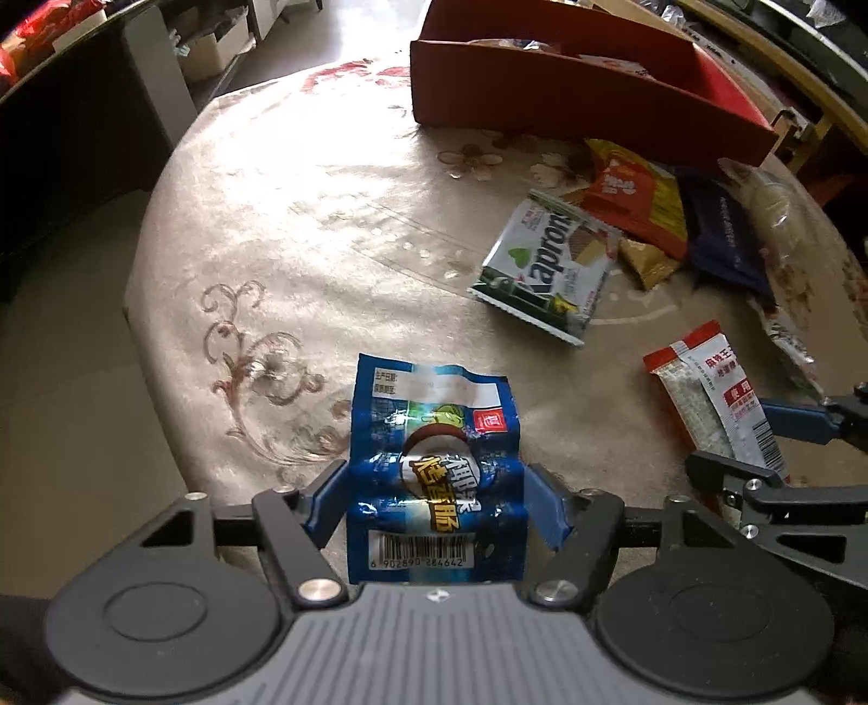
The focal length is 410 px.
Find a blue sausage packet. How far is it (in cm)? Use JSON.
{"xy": [435, 510], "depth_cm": 13.0}
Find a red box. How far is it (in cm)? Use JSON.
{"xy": [691, 116], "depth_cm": 19.0}
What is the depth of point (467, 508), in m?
0.13
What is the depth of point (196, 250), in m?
0.20
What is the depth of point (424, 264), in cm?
19.3
